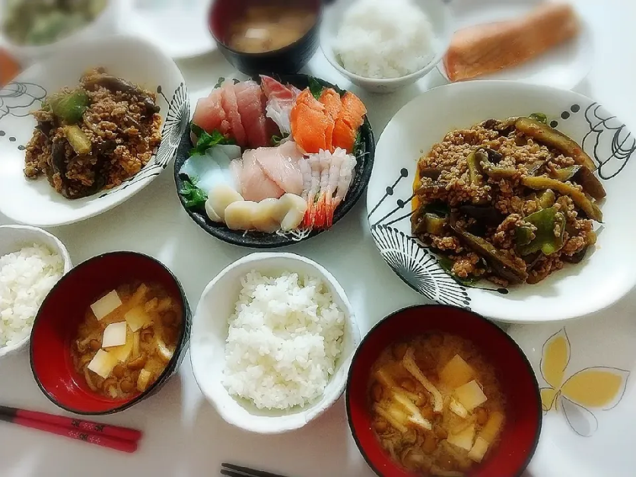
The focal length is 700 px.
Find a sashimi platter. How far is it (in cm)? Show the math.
Position in the image: (274, 159)
Edges: (181, 189), (370, 128)
Size in pixels = √((370 − 181)² + (189 − 128)²) = 199 px
True size ≈ 16.1 cm
Depth = focal length × true size / size in pixels = 700 × 16.1 / 199 = 56.6 cm
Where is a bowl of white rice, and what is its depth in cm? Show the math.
Position in the image: (272, 342)
Edges: (256, 432), (288, 253)
Size in pixels = √((288 − 256)² + (432 − 253)²) = 182 px
True size ≈ 13.0 cm
Depth = focal length × true size / size in pixels = 700 × 13.0 / 182 = 50.0 cm
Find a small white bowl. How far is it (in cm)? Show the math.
Position in the image: (218, 334)
Edges: (252, 254), (265, 432)
Size in pixels = √((265 − 252)² + (432 − 254)²) = 178 px
True size ≈ 12.8 cm
Depth = focal length × true size / size in pixels = 700 × 12.8 / 178 = 50.3 cm
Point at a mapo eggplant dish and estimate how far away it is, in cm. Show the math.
Position in the image: (507, 201)
Edges: (414, 206), (605, 195)
Size in pixels = √((605 − 414)² + (206 − 195)²) = 191 px
True size ≈ 14.3 cm
Depth = focal length × true size / size in pixels = 700 × 14.3 / 191 = 52.4 cm
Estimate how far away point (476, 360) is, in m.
0.48
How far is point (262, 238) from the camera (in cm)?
53.8
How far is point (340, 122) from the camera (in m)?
0.56
